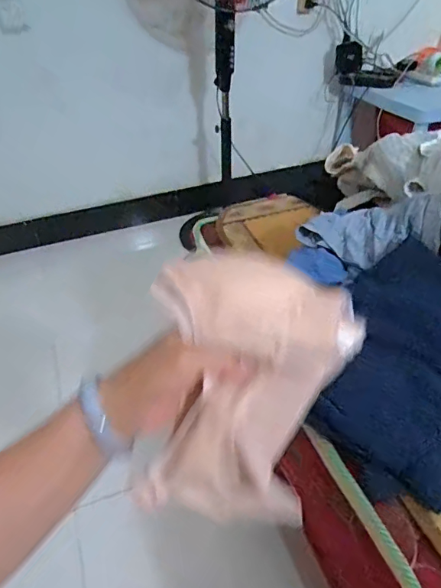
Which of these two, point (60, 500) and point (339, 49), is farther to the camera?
point (339, 49)

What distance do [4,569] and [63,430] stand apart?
0.355 feet

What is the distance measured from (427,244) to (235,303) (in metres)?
0.39

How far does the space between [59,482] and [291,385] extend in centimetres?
19.4

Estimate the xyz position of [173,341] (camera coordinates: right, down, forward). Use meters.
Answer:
(-0.035, 0.036, 0.353)

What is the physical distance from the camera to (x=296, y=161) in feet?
7.97

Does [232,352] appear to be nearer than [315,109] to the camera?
Yes

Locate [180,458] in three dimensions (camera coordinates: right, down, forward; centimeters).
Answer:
(-3.1, 12.9, 36.3)

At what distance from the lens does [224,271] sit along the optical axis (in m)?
0.35

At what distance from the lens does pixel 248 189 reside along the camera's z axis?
2076 millimetres

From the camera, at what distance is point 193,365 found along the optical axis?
1.161ft

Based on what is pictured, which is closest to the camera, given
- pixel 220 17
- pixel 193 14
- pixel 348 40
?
pixel 220 17

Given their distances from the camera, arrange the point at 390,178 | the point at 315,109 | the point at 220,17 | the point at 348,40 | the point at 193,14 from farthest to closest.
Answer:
1. the point at 315,109
2. the point at 348,40
3. the point at 193,14
4. the point at 220,17
5. the point at 390,178

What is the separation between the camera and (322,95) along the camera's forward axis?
2.25m

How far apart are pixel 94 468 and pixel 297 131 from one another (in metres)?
2.27

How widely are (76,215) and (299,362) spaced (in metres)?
1.98

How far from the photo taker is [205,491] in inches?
14.81

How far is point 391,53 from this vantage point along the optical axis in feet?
7.08

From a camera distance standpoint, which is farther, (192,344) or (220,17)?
(220,17)

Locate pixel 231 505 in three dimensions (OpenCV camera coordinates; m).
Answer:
(0.009, 0.174, 0.381)

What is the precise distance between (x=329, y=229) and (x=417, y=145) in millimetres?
208

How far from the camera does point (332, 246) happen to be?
0.69m

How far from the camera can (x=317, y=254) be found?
2.281 feet
